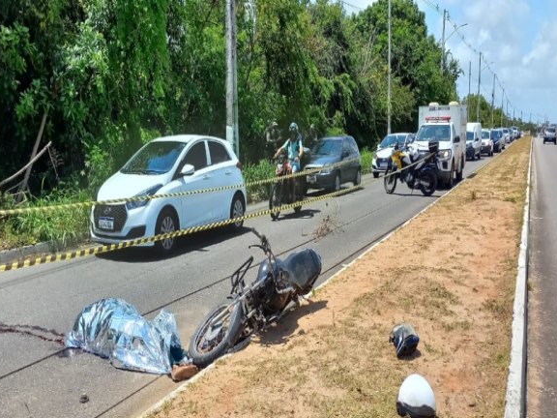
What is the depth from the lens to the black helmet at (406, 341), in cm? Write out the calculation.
Edge pixels: (404, 323), (404, 358)
Physical size across the line of sight ≈ 30.6 cm
Size in the image = 358 − 323 = 35 px
Focal length ≈ 560 px
Distance from the camera = focal length × physical size / size in the image = 560 × 30.6 / 35 = 489.6 cm
